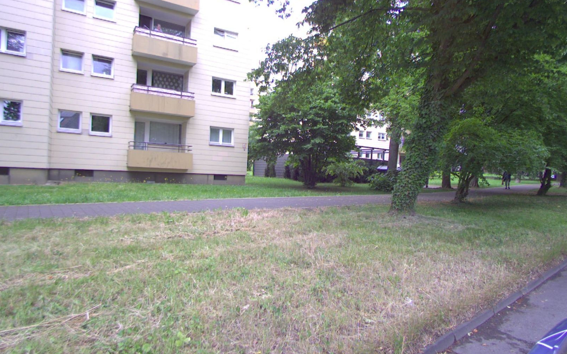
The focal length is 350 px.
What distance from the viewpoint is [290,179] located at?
24.4m

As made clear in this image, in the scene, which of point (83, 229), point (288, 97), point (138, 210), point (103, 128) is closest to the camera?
point (83, 229)

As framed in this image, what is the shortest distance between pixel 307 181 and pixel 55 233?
1501 centimetres

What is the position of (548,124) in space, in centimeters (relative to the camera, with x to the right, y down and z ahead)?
(880, -169, 1198)

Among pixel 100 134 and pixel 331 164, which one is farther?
pixel 331 164

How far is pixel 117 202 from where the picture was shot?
9389mm

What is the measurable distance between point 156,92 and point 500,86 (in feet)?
46.0

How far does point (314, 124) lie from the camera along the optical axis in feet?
65.2

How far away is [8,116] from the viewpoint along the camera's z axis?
13208 millimetres

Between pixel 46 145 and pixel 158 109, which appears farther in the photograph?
pixel 158 109

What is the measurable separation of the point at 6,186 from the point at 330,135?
1438 centimetres

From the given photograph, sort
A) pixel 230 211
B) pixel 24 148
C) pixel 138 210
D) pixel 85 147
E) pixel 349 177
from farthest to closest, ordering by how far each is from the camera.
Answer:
pixel 349 177, pixel 85 147, pixel 24 148, pixel 230 211, pixel 138 210

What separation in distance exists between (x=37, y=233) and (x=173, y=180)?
13.1 meters

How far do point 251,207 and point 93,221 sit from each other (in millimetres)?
4186

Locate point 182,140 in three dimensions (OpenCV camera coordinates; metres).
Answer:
(-5.54, -1.89, 18.77)

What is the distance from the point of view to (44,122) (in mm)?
13588

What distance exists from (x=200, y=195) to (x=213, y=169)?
286 inches

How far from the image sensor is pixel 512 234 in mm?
7122

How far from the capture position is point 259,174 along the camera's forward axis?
2826 centimetres

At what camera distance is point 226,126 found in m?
19.3

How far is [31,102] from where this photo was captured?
13347 mm

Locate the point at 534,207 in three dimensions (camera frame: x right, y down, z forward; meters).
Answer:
(8.99, 1.06, 12.96)

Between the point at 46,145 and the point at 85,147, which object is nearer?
the point at 46,145
